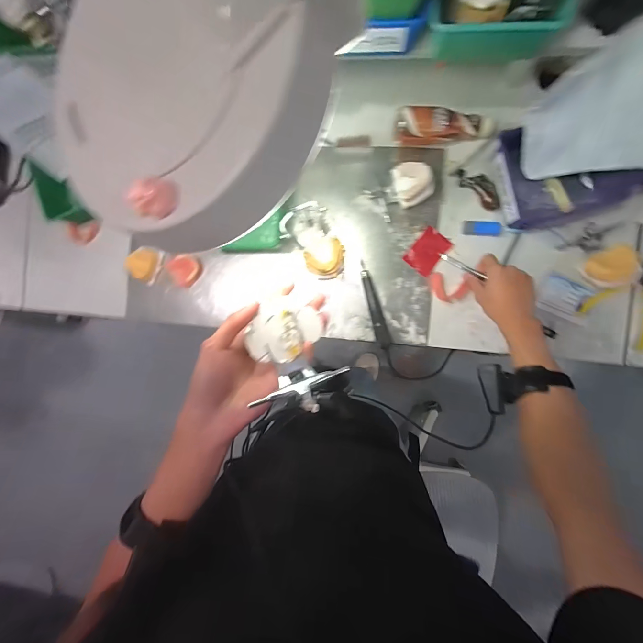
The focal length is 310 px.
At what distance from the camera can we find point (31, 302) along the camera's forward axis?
0.680 meters

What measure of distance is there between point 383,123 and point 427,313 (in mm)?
406

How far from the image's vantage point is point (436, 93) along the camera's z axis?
610 mm

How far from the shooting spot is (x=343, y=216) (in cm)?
60.1

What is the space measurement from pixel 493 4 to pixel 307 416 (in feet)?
1.972

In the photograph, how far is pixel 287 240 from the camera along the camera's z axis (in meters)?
0.584

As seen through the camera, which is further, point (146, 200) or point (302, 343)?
point (302, 343)

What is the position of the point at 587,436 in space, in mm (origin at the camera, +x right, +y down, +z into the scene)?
(289, 125, 338)

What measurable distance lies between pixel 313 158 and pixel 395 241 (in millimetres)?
221

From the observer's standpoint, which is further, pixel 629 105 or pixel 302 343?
pixel 629 105

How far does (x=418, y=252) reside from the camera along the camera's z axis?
57.6 centimetres

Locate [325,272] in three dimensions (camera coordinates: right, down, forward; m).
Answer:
(0.007, -0.088, 0.556)

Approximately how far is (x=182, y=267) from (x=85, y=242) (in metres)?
0.218

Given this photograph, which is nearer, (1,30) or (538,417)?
(538,417)

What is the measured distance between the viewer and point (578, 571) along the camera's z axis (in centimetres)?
28.1

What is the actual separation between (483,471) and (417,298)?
0.972 m

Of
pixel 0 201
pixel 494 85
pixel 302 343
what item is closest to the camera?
pixel 302 343

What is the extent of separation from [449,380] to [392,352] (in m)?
0.342

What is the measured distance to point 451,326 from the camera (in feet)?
1.871

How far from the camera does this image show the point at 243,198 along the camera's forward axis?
196mm

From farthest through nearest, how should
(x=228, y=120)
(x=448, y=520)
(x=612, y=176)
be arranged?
(x=448, y=520) → (x=612, y=176) → (x=228, y=120)

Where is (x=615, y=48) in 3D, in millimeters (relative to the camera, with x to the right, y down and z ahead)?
(396, -368, 418)

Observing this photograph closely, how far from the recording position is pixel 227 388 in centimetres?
27.8
